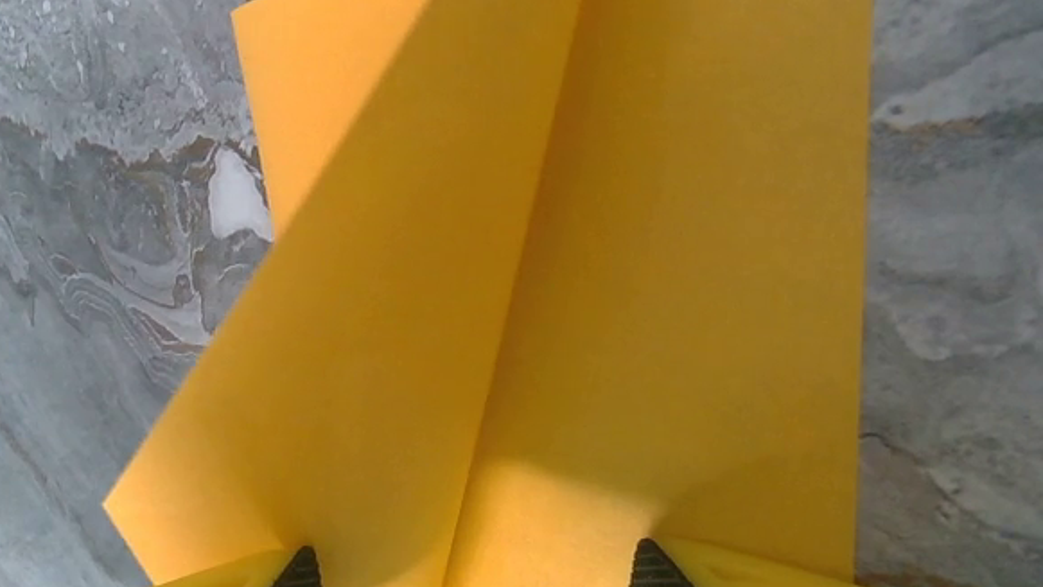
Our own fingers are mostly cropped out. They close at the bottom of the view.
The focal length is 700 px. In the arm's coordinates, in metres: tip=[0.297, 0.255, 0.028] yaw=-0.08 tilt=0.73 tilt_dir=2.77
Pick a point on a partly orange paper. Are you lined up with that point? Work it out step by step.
Partly orange paper: at (625, 370)
Where the gripper would land if it went straight down: (536, 533)
Gap right in the picture ~ 0.014 m
Gap up in the picture ~ 0.028 m
Picture right, in the arm's axes = (cos(yaw), sin(yaw)) = (cos(-0.08), sin(-0.08)) = (0.997, -0.080)
Picture up, in the arm's axes = (-sin(yaw), cos(yaw)) = (0.080, 0.997)
Move = gap right * picture right + gap up * picture up = 0.014 * (0.997, -0.080) + 0.028 * (0.080, 0.997) = (0.016, 0.027) m
New position = tip + move = (0.297, 0.255) + (0.016, 0.027) = (0.313, 0.282) m
Distance to move = sqrt(0.016**2 + 0.027**2) = 0.031 m
Lined up (within 0.02 m)? 0.031 >= 0.02, so no
